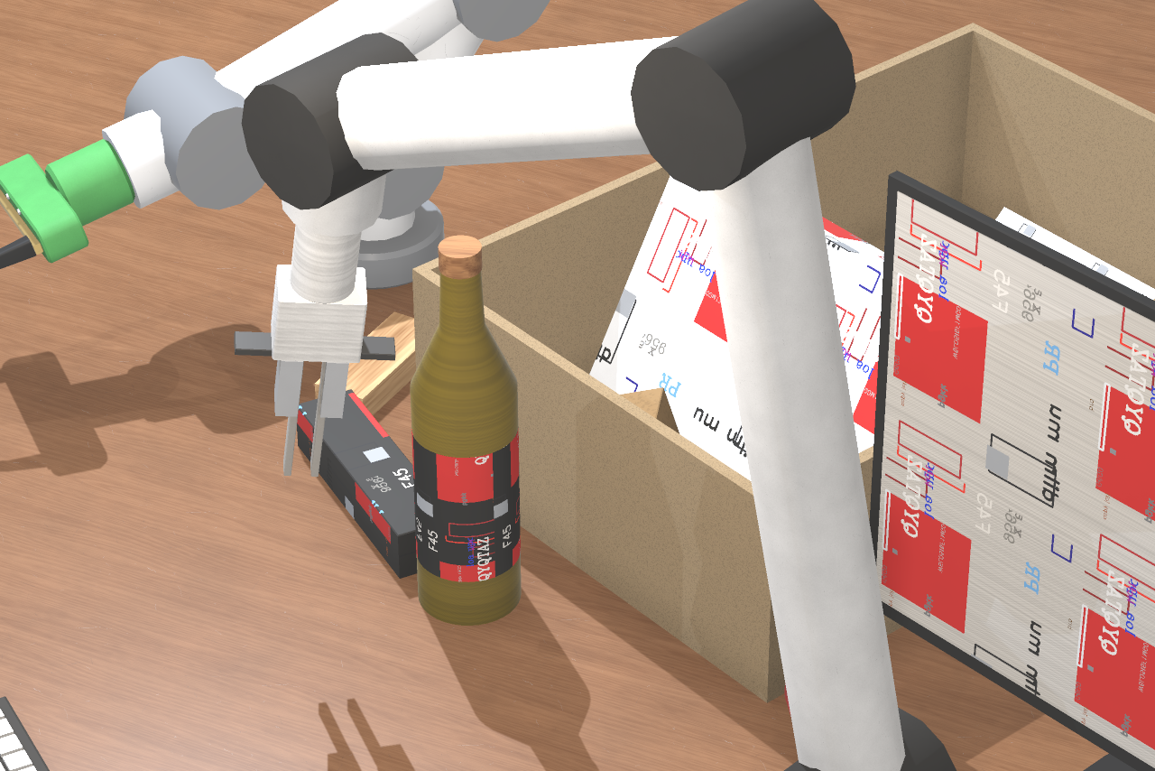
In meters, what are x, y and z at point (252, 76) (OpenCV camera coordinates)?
(-0.258, -0.245, 2.698)

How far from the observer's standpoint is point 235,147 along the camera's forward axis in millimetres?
2674

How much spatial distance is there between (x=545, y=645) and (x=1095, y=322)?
55.2 centimetres

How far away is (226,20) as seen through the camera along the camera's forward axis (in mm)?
3247

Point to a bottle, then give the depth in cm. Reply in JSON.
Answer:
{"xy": [466, 455], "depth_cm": 239.1}

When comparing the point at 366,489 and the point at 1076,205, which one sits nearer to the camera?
the point at 366,489

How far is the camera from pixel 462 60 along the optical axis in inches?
81.54

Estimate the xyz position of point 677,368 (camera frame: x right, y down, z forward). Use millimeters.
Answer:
(77, -13, 2610)

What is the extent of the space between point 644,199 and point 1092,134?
1.289ft

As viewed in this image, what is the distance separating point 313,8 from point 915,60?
694mm

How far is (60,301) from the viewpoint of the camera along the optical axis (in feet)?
9.315

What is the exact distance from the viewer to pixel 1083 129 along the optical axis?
2.807 metres

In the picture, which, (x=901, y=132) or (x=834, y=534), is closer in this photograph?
(x=834, y=534)

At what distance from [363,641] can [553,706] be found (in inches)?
6.18

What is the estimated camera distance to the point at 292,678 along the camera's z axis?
2.427m

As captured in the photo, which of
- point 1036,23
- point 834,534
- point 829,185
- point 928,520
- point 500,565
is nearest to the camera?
point 834,534

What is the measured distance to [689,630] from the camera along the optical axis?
244.6cm

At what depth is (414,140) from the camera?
2.084 metres
